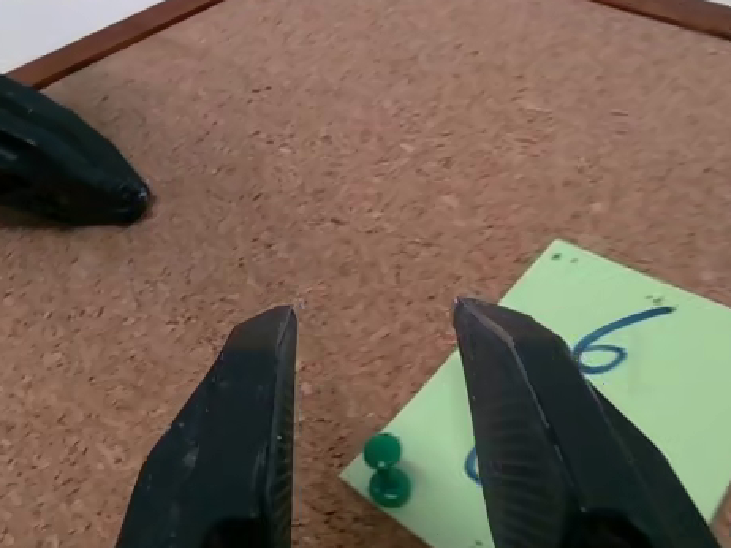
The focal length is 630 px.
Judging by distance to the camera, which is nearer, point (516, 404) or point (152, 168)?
point (516, 404)

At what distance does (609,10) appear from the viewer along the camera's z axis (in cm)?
22.8

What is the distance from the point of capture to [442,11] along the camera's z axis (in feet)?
0.771

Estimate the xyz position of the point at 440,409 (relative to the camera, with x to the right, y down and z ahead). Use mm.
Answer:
(15, 27, 125)

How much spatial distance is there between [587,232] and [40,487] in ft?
0.438

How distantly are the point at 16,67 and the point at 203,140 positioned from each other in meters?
0.122

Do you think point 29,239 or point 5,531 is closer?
point 5,531

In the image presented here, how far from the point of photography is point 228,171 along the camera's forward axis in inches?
7.03

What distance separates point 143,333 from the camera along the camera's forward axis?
141mm

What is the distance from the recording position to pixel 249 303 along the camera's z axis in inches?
5.74

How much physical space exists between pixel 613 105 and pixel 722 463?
0.112m

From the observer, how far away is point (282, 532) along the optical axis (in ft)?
0.220

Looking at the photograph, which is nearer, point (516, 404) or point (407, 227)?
point (516, 404)

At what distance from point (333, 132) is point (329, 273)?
0.057 meters

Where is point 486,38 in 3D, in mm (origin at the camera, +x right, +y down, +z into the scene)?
(42, -83, 220)

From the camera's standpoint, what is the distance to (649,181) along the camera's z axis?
0.546ft

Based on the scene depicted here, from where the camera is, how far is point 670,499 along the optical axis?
63 mm

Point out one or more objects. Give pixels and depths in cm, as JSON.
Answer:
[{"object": "dark green pushpin", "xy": [383, 474], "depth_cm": 11.3}, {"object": "green note", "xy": [641, 391], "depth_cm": 12.6}]
